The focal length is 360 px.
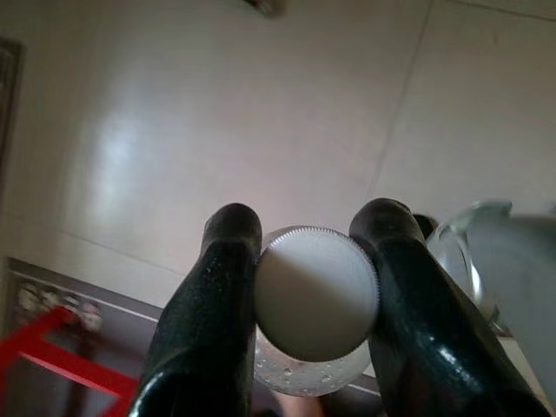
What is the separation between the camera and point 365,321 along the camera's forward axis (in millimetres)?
71

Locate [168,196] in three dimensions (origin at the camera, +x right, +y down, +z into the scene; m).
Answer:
(-0.215, -0.020, 0.671)

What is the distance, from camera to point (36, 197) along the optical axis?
779 mm

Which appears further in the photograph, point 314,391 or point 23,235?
point 23,235

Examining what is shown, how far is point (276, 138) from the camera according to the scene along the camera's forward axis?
61.3 centimetres

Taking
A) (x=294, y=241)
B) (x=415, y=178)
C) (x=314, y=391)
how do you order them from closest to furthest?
1. (x=294, y=241)
2. (x=314, y=391)
3. (x=415, y=178)

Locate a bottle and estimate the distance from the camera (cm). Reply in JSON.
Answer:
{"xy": [315, 299], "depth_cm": 7.2}

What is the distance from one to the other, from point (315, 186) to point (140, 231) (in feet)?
1.19

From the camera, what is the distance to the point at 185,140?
65.4 centimetres

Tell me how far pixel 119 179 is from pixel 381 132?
518 millimetres

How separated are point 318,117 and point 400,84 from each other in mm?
143

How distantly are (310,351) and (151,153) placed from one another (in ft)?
2.21

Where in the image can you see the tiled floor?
[216,114]

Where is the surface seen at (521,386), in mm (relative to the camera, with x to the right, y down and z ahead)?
(39, 29, 55)

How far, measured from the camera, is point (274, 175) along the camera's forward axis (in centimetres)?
62.1

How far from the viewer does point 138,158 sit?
0.69 metres

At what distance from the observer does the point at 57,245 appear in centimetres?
76.0

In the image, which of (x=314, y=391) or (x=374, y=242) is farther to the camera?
(x=314, y=391)

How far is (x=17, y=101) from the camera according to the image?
79.4 cm
